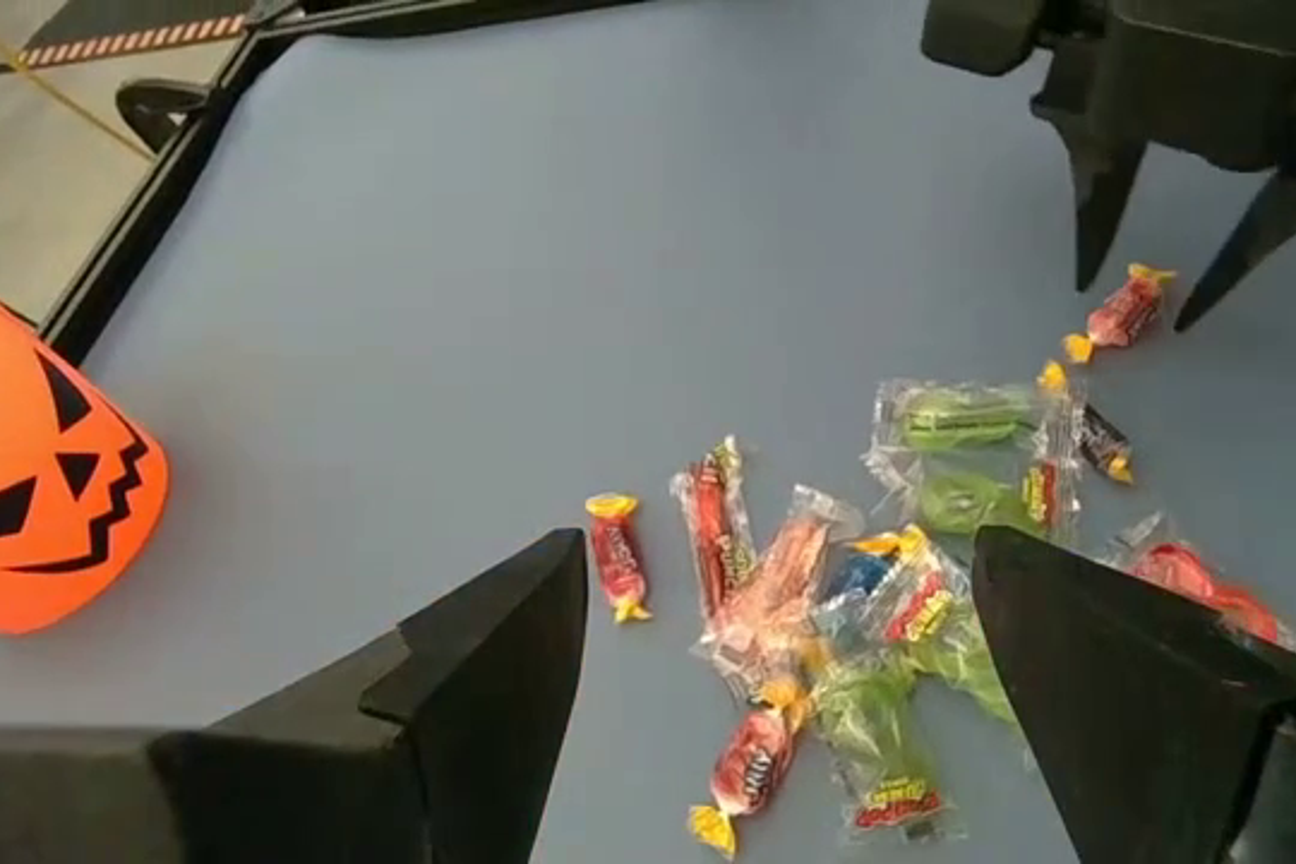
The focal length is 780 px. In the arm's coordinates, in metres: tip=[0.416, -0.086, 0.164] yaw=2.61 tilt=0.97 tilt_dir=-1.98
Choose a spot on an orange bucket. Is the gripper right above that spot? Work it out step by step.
Orange bucket: pixel (46, 464)
Going straight down, the gripper lands at: (833, 798)
Gap right in the image ≈ -0.302 m
Gap up in the image ≈ 0.125 m
Image right, in the arm's axes = (cos(yaw), sin(yaw)) = (cos(2.61), sin(2.61)) = (-0.862, 0.507)
Image up, in the arm's axes = (-sin(yaw), cos(yaw)) = (-0.507, -0.862)
Move = gap right × image right + gap up × image up = -0.302 × (-0.862, 0.507) + 0.125 × (-0.507, -0.862) = (0.197, -0.261) m
Target = tip + move = (0.416, -0.086) + (0.197, -0.261) = (0.613, -0.347) m
Length of the move = √(0.197² + (-0.261)²) = 0.327 m
Lined up (within 0.02 m)? 0.327 ≥ 0.02, so no
